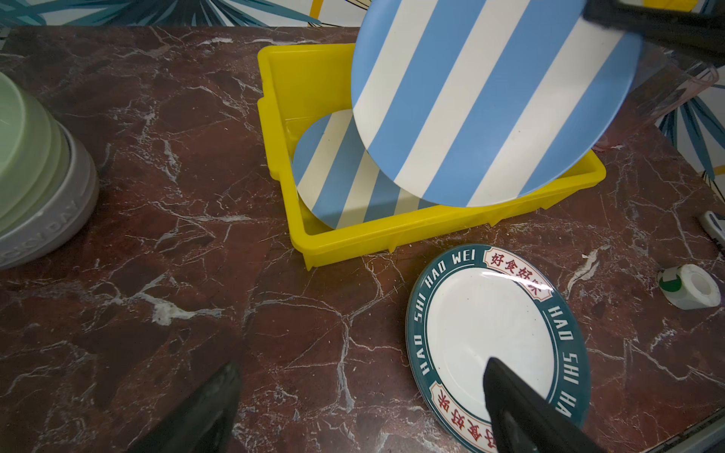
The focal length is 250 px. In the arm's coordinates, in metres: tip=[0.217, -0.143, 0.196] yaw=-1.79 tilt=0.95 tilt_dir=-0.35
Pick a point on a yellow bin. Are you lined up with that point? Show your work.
Yellow bin: pixel (306, 73)
Where the gripper would land if it went straight down: (326, 367)
Error right in the picture ≈ -0.048 m
Error up in the picture ≈ 0.311 m
Picture right, in the arm's axes = (cos(yaw), sin(yaw)) = (cos(-1.79), sin(-1.79)) = (-0.217, -0.976)
Picture up, in the arm's axes = (-sin(yaw), cos(yaw)) = (0.976, -0.217)
Move = error right × picture right + error up × picture up = -0.048 × (-0.217, -0.976) + 0.311 × (0.976, -0.217) = (0.314, -0.021) m
New position = tip + move = (0.217, -0.143) + (0.314, -0.021) = (0.531, -0.164) m
Length of the move = √(0.314² + (-0.021)²) = 0.315 m
Lined up (within 0.02 m)? 0.315 ≥ 0.02, so no
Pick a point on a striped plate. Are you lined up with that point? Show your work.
Striped plate: pixel (489, 85)
Where the gripper would land if it went straight down: (326, 367)
Error right in the picture ≈ 0.105 m
Error up in the picture ≈ 0.182 m
Picture right, in the arm's axes = (cos(yaw), sin(yaw)) = (cos(-1.79), sin(-1.79)) = (-0.217, -0.976)
Picture up, in the arm's axes = (-sin(yaw), cos(yaw)) = (0.976, -0.217)
Move = error right × picture right + error up × picture up = 0.105 × (-0.217, -0.976) + 0.182 × (0.976, -0.217) = (0.155, -0.142) m
New position = tip + move = (0.217, -0.143) + (0.155, -0.142) = (0.372, -0.285) m
Length of the move = √(0.155² + (-0.142)²) = 0.210 m
Lined up (within 0.02 m)? 0.210 ≥ 0.02, so no
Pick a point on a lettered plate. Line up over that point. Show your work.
Lettered plate: pixel (487, 308)
Where the gripper would land if it went straight down: (326, 367)
Error right in the picture ≈ 0.188 m
Error up in the picture ≈ 0.056 m
Picture right, in the arm's axes = (cos(yaw), sin(yaw)) = (cos(-1.79), sin(-1.79)) = (-0.217, -0.976)
Picture up, in the arm's axes = (-sin(yaw), cos(yaw)) = (0.976, -0.217)
Move = error right × picture right + error up × picture up = 0.188 × (-0.217, -0.976) + 0.056 × (0.976, -0.217) = (0.014, -0.196) m
New position = tip + move = (0.217, -0.143) + (0.014, -0.196) = (0.231, -0.339) m
Length of the move = √(0.014² + (-0.196)²) = 0.196 m
Lined up before the move (within 0.02 m)? 0.196 ≥ 0.02, so no
